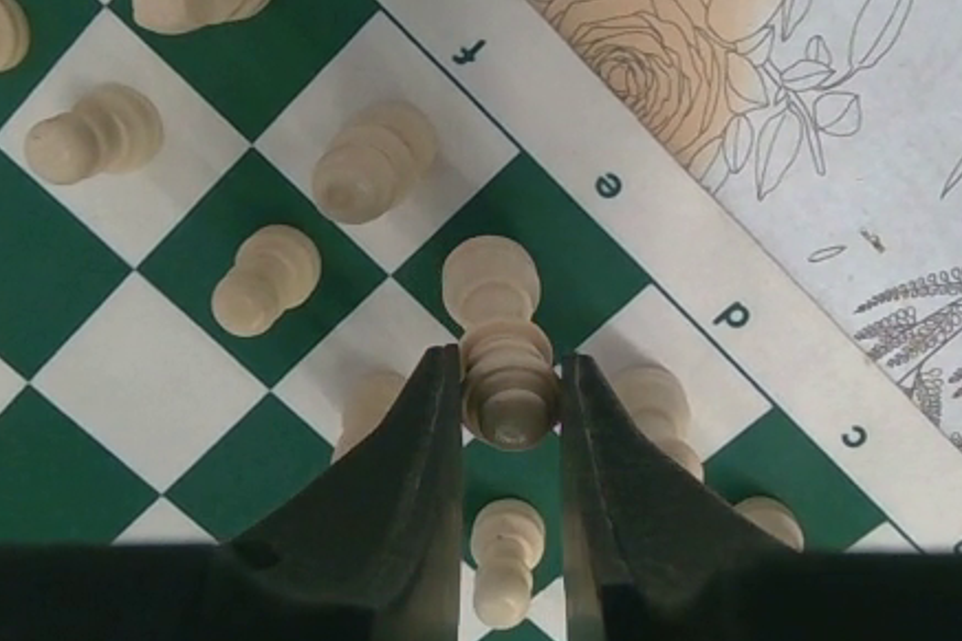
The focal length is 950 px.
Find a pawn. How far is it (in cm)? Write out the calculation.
Position in the image: (271, 280)
Endpoints: (236, 253), (290, 308)
Size in pixels = sqrt((290 - 236)**2 + (308 - 253)**2) = 77 px
True size ~ 1.5 cm
Distance from the camera = focal length * true size / size in pixels = 950 * 1.5 / 77 = 18.5 cm
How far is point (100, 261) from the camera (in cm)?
19.1
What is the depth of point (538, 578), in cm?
20.9
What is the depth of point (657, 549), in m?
0.073
